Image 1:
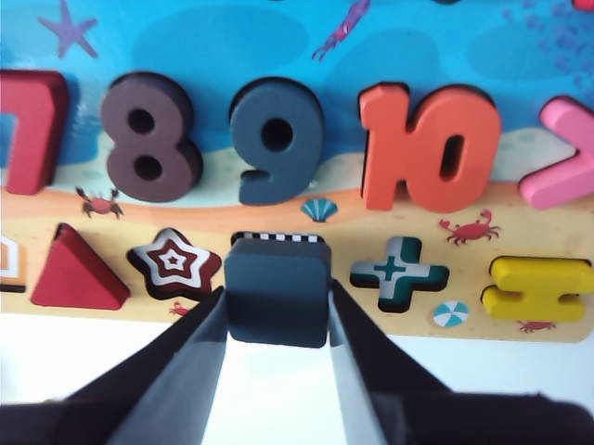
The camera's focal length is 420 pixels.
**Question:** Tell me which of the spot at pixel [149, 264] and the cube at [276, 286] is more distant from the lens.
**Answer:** The spot at pixel [149, 264]

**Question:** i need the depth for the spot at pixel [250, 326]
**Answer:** 12.3 centimeters

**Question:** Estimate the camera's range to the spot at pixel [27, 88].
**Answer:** 12.1 centimeters

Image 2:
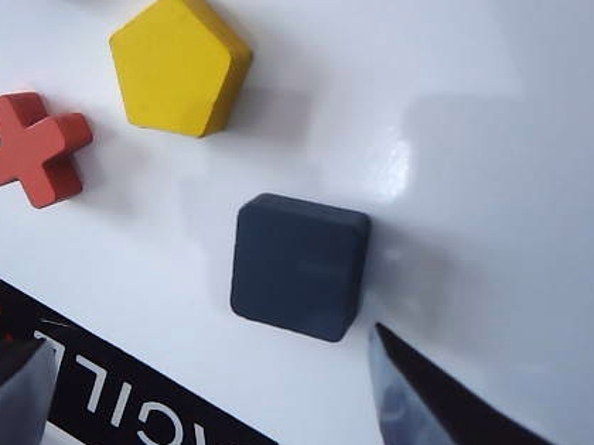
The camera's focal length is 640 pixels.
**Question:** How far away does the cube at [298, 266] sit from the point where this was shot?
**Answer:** 16.0 centimeters

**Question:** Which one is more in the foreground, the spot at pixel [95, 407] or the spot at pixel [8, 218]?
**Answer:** The spot at pixel [8, 218]

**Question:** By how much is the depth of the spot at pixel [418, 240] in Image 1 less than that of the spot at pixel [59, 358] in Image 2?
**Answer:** 12.1 centimeters

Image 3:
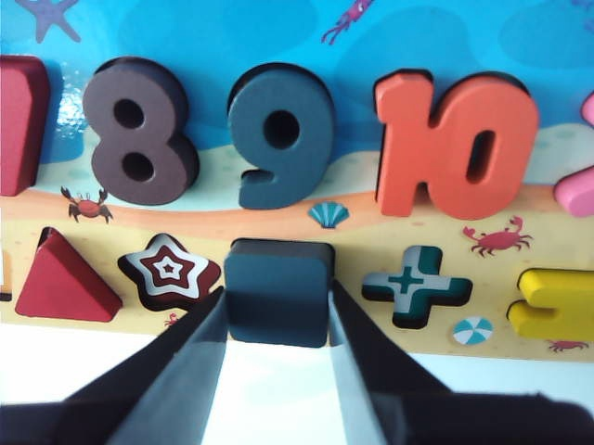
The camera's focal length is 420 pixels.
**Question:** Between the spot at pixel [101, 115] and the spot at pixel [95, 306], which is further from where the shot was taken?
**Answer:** The spot at pixel [95, 306]

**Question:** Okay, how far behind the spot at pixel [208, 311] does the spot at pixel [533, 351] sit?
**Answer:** 5.2 centimeters

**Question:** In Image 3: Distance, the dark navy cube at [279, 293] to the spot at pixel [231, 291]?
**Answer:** 1.4 centimeters

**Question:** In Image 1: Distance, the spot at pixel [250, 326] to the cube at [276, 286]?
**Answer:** 1.6 centimeters

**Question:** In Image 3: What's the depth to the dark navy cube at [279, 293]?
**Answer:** 11.8 centimeters

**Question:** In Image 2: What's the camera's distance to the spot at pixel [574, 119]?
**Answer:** 14.4 centimeters

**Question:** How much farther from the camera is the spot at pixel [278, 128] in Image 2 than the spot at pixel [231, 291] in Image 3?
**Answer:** 4.7 centimeters

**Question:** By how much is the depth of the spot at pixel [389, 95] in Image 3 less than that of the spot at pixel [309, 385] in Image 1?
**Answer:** 8.5 centimeters

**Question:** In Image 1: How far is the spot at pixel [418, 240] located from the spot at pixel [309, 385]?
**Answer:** 8.6 centimeters

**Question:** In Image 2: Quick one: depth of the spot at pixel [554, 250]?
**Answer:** 15.4 centimeters

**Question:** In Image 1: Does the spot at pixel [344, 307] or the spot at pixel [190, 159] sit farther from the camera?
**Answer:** The spot at pixel [190, 159]

